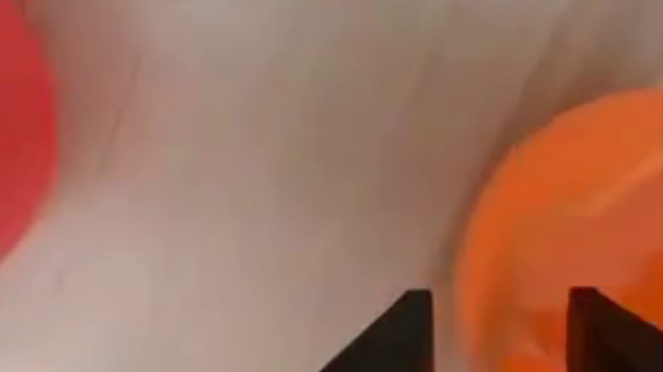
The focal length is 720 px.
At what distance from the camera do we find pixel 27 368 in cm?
16.0

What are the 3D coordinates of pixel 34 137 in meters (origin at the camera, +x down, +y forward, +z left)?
(-0.008, 0.125, 0.048)

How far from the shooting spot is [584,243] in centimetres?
14.5

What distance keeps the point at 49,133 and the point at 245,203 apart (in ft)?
0.124

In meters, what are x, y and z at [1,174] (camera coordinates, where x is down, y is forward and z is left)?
(-0.002, 0.110, 0.047)

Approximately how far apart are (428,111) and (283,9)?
3.4cm

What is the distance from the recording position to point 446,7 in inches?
5.44

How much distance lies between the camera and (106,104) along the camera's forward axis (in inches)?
5.66

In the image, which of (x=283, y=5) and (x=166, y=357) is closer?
(x=283, y=5)

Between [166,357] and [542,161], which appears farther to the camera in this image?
[166,357]

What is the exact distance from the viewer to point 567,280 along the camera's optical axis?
0.481 feet

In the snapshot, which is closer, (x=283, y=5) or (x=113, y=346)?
(x=283, y=5)

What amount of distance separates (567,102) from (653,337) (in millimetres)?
72

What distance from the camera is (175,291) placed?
0.155 m

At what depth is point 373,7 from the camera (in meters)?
0.138

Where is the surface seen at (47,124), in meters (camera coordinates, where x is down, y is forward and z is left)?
(-0.011, 0.132, 0.048)

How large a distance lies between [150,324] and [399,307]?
78mm

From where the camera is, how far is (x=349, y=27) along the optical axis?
0.139 metres

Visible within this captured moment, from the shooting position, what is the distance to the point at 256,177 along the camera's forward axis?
0.148 meters

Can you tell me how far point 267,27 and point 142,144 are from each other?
0.111 feet

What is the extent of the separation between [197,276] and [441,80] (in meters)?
0.065
